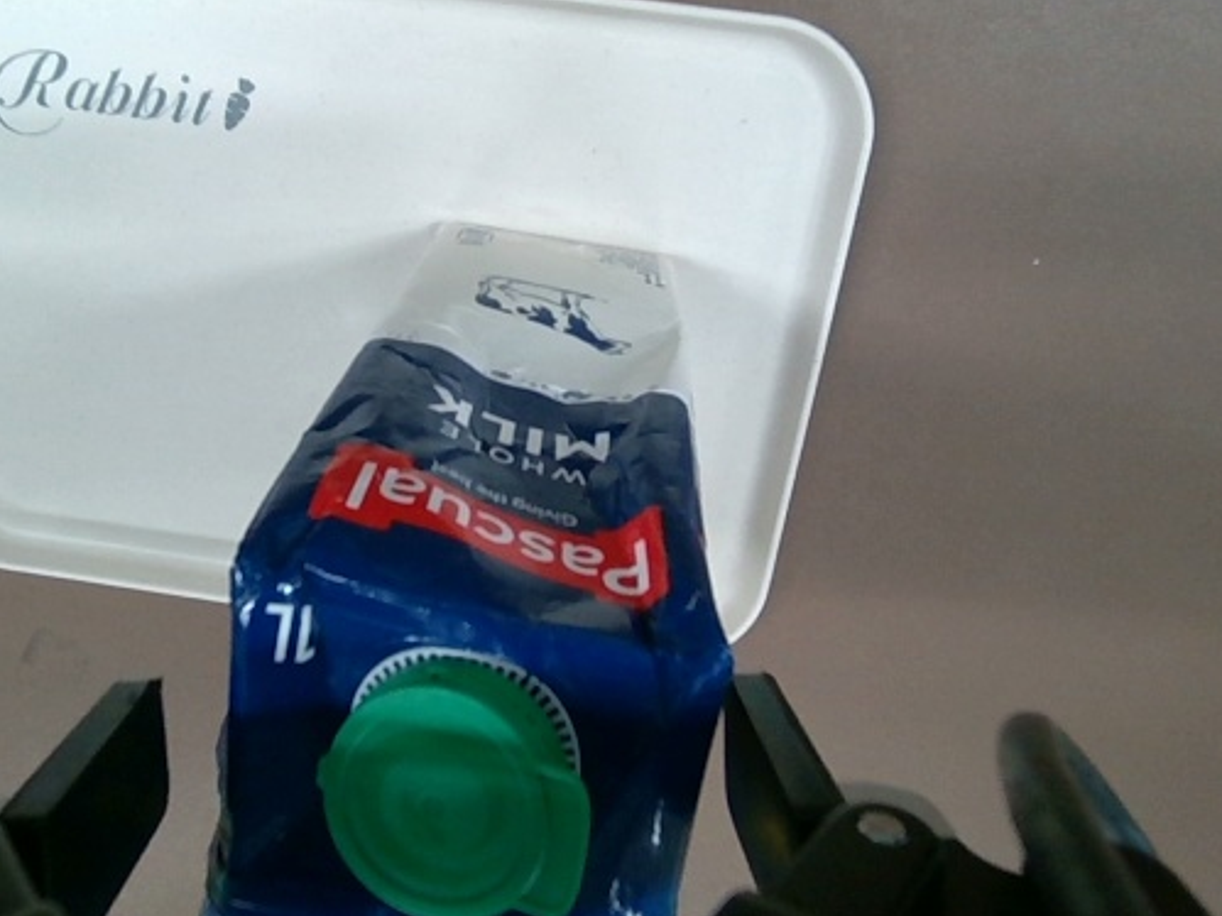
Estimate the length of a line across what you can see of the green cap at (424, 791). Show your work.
Physical span ≈ 3.2 cm
Edges: (325, 797), (581, 784)
Span in pixels = √((581 − 325)² + (797 − 784)²) = 256 px
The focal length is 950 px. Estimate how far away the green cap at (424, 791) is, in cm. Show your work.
Depth = focal length × physical span / span in pixels = 950 × 3.2 / 256 = 11.9 cm
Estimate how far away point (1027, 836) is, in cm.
10.2
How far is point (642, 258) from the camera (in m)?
0.297
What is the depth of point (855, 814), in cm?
10.8
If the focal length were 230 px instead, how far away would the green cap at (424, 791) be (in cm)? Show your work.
Depth = focal length × physical span / span in pixels = 230 × 3.2 / 256 = 2.9 cm
